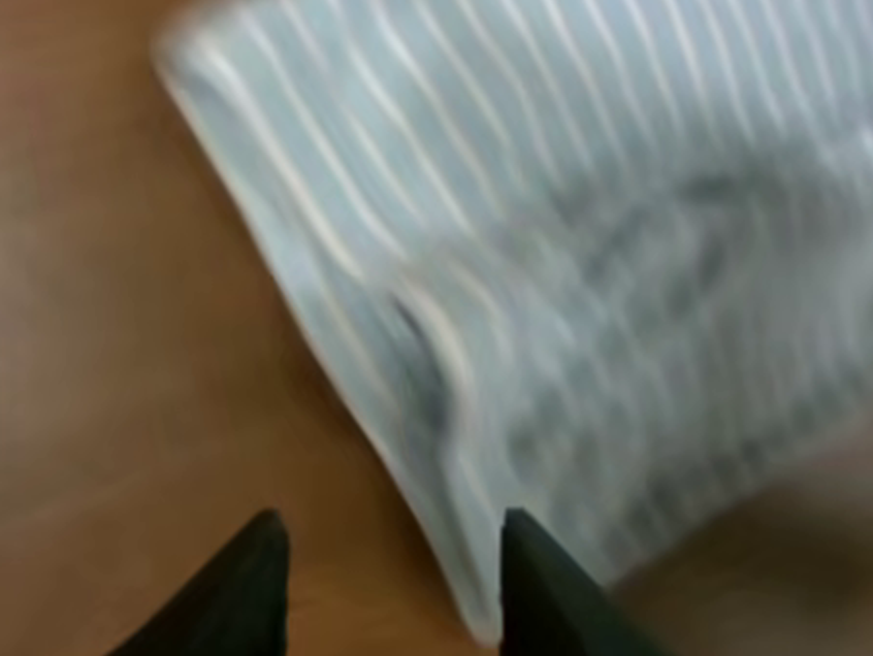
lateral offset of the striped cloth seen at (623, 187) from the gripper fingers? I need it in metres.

right by 0.062m

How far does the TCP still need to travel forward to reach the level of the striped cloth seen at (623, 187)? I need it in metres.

about 0.100m

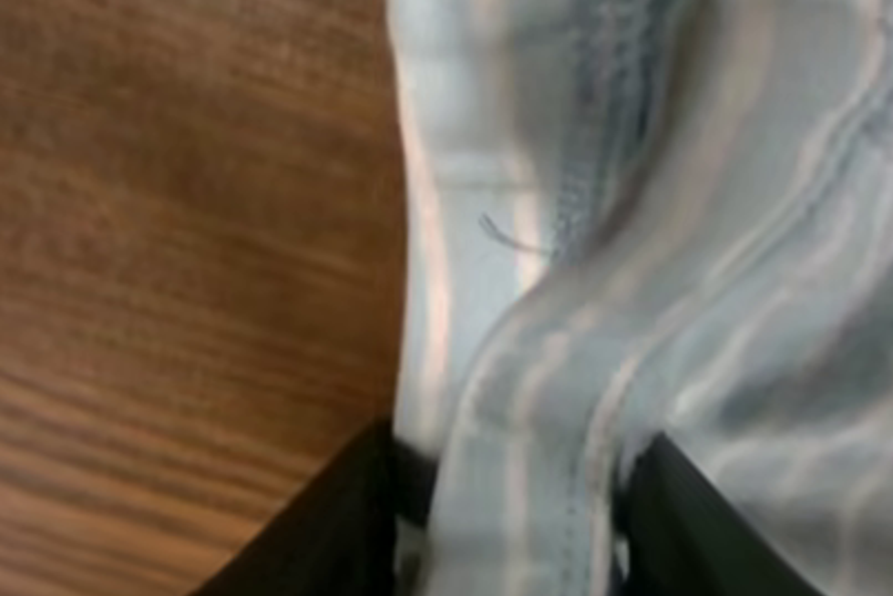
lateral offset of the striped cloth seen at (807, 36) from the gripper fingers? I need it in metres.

right by 0.030m

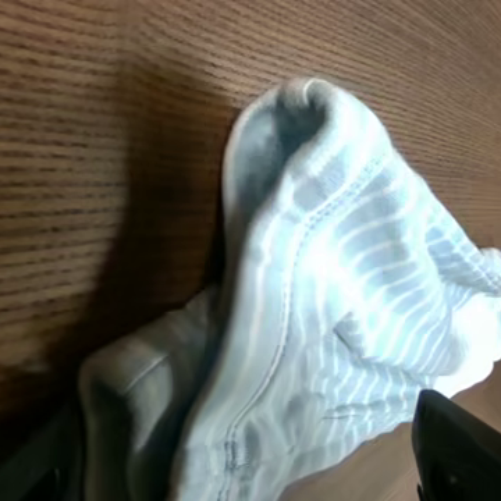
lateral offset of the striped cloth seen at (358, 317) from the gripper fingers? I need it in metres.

right by 0.033m

